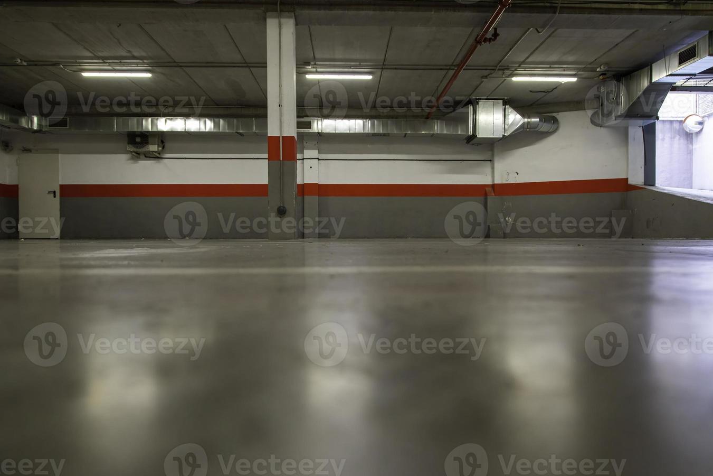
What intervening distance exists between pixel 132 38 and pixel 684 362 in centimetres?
819

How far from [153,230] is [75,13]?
20.6ft

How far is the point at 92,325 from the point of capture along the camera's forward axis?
29.4 inches

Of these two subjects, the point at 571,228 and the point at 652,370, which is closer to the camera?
the point at 652,370

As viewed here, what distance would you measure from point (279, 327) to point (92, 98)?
11810mm

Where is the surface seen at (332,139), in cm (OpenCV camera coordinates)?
(-67, -273, 1101)

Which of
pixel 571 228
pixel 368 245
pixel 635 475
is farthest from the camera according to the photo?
pixel 571 228

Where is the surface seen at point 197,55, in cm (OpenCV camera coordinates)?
(-291, -334, 731)

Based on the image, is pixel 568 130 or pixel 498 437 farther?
pixel 568 130

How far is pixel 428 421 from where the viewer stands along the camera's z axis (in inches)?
14.9

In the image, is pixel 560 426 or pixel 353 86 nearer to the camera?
pixel 560 426

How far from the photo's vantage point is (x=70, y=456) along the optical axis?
1.07ft

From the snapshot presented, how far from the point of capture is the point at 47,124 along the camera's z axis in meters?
10.3

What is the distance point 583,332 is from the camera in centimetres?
68

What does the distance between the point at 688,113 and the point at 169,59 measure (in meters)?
15.7

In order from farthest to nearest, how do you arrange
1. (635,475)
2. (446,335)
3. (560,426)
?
(446,335), (560,426), (635,475)

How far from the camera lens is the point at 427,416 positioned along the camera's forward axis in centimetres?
39

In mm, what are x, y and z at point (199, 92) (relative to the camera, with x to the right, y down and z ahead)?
(-3696, -3439, 9386)

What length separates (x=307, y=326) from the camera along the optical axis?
0.73 m

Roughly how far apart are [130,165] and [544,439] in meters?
12.6

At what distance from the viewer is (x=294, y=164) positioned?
18.7 feet

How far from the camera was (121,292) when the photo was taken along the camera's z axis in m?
1.10

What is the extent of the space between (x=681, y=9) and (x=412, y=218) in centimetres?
680
